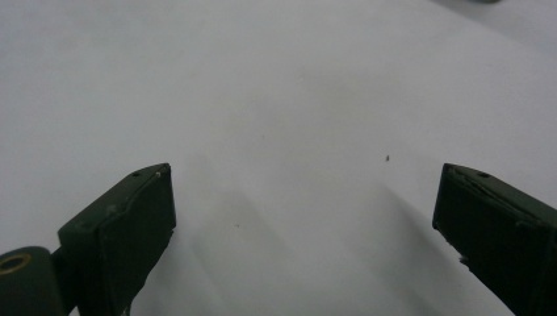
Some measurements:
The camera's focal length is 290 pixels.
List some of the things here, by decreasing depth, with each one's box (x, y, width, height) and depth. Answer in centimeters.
1. dark object: [434, 165, 123, 151]; 7.3 cm
2. dark object: [0, 163, 176, 153]; 6.6 cm

